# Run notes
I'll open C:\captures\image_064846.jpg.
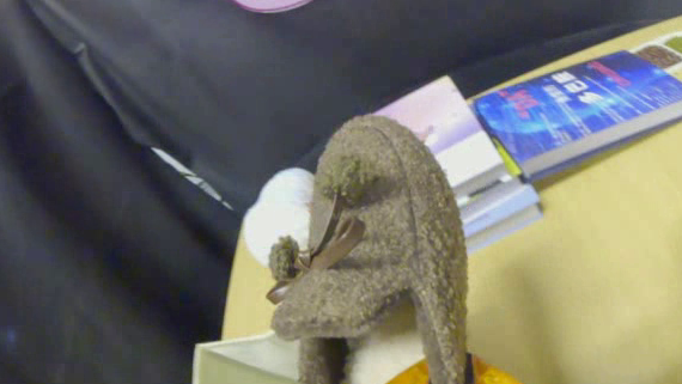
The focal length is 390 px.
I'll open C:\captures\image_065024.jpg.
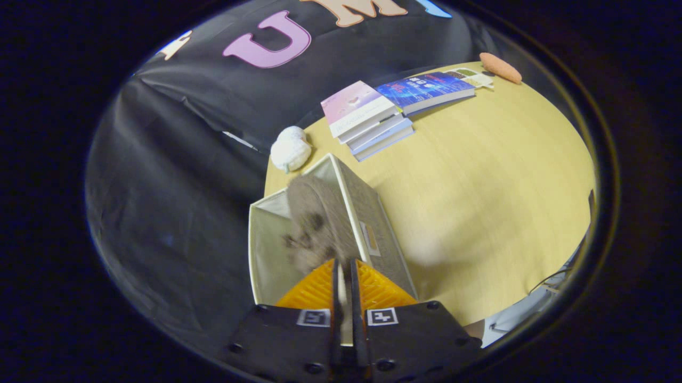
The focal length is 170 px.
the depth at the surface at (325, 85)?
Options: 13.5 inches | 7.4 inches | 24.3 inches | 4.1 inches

24.3 inches

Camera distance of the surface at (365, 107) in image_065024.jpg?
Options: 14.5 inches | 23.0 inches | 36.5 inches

14.5 inches

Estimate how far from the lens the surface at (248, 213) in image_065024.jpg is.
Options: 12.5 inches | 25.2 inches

25.2 inches

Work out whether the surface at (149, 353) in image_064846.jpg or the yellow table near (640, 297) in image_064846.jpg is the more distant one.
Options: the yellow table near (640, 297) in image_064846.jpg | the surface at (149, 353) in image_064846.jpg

the surface at (149, 353) in image_064846.jpg

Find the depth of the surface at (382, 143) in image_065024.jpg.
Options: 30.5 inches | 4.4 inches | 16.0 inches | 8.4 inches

16.0 inches

